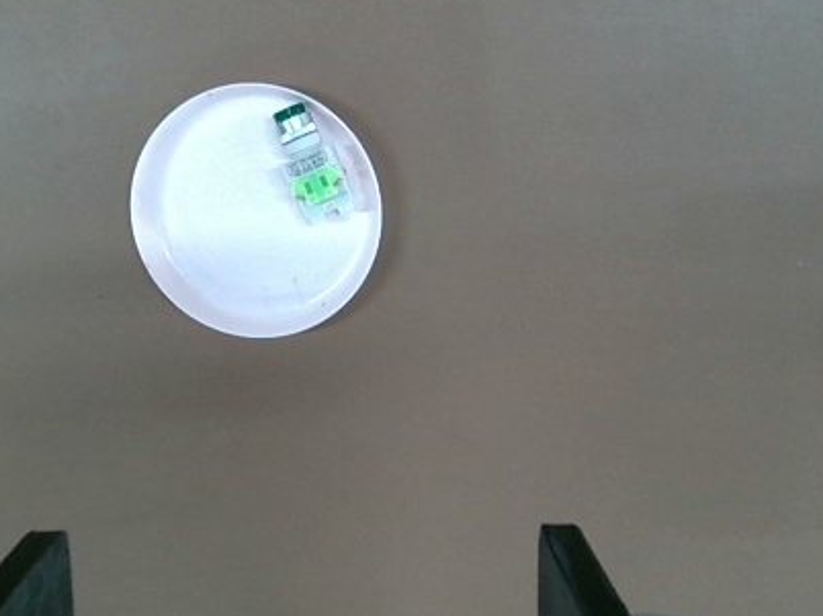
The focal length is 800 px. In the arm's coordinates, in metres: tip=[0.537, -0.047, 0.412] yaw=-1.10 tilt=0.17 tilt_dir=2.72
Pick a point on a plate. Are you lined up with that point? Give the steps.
Plate: pixel (228, 246)
Where the gripper would land: (422, 218)
Error right in the image ≈ -0.144 m
Error up in the image ≈ -0.020 m
Image right, in the arm's axes = (cos(yaw), sin(yaw)) = (cos(-1.10), sin(-1.10)) = (0.454, -0.891)
Image up, in the arm's axes = (-sin(yaw), cos(yaw)) = (0.891, 0.454)
Move = error right × image right + error up × image up = -0.144 × (0.454, -0.891) + (-0.020) × (0.891, 0.454) = (-0.083, 0.119) m
New position = tip + move = (0.537, -0.047) + (-0.083, 0.119) = (0.454, 0.072) m
Distance to move = √((-0.083)² + 0.119²) = 0.145 m
Lined up (within 0.02 m)? 0.145 ≥ 0.02, so no
